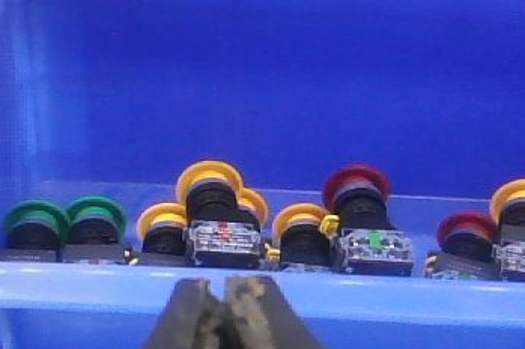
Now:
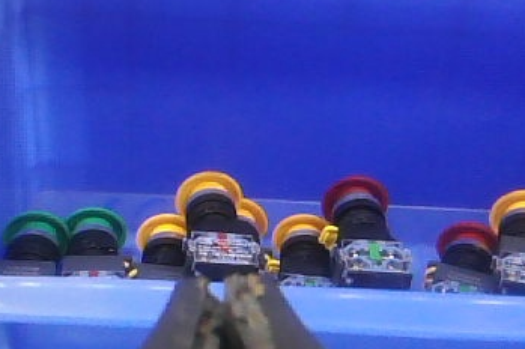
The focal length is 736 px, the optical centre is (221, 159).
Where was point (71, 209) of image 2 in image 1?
[71, 198]
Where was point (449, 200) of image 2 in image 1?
[449, 190]
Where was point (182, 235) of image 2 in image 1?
[183, 224]
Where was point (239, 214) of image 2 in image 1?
[240, 203]
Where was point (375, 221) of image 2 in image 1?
[375, 210]
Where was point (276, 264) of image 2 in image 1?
[276, 253]
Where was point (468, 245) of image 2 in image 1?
[469, 235]
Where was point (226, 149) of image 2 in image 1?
[226, 138]
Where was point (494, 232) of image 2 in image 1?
[494, 221]
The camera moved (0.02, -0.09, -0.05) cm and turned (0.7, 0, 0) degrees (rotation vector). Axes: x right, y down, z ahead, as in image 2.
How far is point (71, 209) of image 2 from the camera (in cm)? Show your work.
Match in image 1: (71, 198)
Lens distortion: small
Corrected for the turn = (71, 198) rotated by (-0.7, 0, 0) degrees = (71, 207)
Parallax in y = 207 - 209 = -2 px, too small to triangulate
Estimated depth: about 49.5 cm
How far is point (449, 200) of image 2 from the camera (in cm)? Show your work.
Match in image 1: (449, 190)
Lens distortion: small
Corrected for the turn = (449, 190) rotated by (-0.7, 0, 0) degrees = (449, 199)
Parallax in y = 199 - 200 = -1 px, too small to triangulate
Estimated depth: about 51.5 cm
